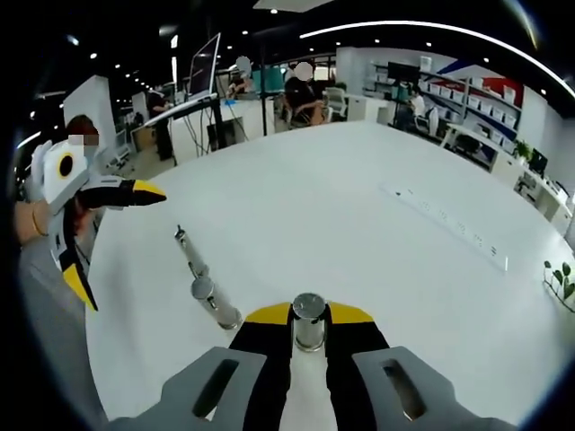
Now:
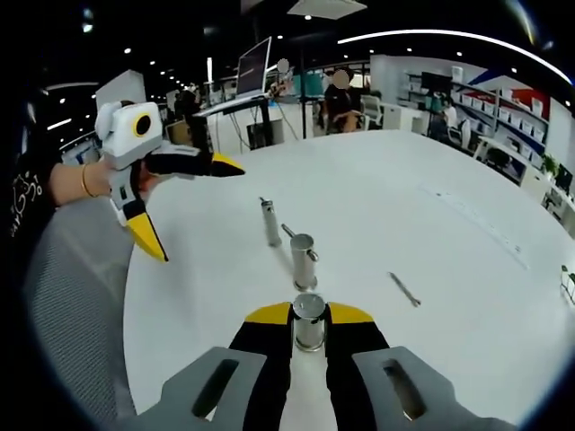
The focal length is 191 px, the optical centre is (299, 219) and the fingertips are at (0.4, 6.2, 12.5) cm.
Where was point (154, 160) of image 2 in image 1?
[85, 195]
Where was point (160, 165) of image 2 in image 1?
[90, 200]
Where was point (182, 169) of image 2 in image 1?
[110, 201]
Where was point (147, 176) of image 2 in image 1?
[83, 212]
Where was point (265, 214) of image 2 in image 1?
[180, 245]
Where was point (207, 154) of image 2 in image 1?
[128, 184]
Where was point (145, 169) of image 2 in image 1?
[80, 205]
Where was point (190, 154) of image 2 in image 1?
[113, 186]
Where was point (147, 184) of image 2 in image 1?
[83, 221]
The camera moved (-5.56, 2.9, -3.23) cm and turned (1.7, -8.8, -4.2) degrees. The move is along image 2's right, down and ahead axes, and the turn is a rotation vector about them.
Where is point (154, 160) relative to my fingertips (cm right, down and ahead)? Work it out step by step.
Same point in image 1: (85, 195)
Lens distortion: too large to triangulate
Depth by eye: about 17.0 cm
Right of the camera: about -17.1 cm
Down from the camera: about -7.0 cm
From the fingertips = (right, down, depth) - fingertips = (-17.1, -7.0, 17.0) - (0.4, 6.2, 12.5) = (-17.5, -13.2, 4.5) cm
If I closed now, would that point be between the fingertips? no
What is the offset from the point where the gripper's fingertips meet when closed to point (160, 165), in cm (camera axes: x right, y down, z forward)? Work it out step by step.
Same point in image 1: (90, 200)
Lens distortion: too large to triangulate
Depth by eye: about 17.9 cm
Right of the camera: about -16.8 cm
Down from the camera: about -6.5 cm
From the fingertips = (right, down, depth) - fingertips = (-16.8, -6.5, 17.9) - (0.4, 6.2, 12.5) = (-17.2, -12.7, 5.4) cm
If I closed now, would that point be between the fingertips? no
